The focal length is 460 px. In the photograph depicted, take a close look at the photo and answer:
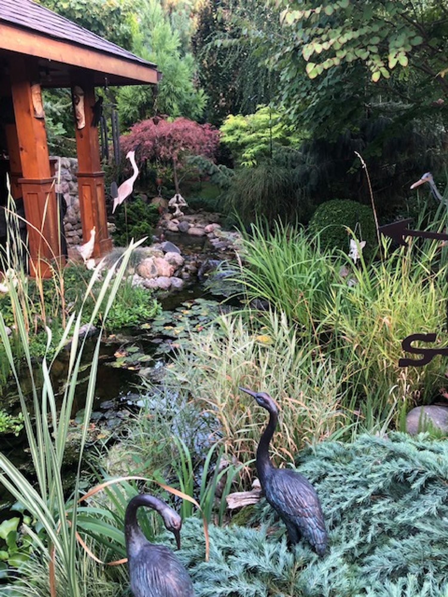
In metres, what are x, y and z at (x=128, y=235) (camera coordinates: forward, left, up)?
(6.81, 1.40, 0.93)

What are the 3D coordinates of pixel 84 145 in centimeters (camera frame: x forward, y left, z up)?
(525, 158, 173)

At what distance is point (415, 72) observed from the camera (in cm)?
438

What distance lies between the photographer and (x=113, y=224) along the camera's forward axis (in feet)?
23.6

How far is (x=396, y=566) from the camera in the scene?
107 centimetres

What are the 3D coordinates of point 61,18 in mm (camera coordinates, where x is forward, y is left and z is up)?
(4984, 1745, 3016)

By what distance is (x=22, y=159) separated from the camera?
432 cm

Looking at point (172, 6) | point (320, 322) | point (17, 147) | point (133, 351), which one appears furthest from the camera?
point (172, 6)

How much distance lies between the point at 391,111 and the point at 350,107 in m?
1.05

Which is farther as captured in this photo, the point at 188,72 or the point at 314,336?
the point at 188,72

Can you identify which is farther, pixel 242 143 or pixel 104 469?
pixel 242 143

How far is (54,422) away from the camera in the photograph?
0.95m

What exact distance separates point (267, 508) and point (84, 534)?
0.56 meters

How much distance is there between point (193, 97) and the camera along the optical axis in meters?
10.3

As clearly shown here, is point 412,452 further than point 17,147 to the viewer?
No

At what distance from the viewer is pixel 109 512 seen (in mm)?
1303

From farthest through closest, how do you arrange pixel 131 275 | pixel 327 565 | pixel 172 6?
1. pixel 172 6
2. pixel 131 275
3. pixel 327 565

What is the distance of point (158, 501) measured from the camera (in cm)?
93

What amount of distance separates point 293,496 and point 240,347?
2.88 feet

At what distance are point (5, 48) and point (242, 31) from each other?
1.95 m

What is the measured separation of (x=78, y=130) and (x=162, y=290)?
206 cm

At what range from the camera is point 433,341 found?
5.39ft

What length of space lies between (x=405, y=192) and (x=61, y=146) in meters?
6.12
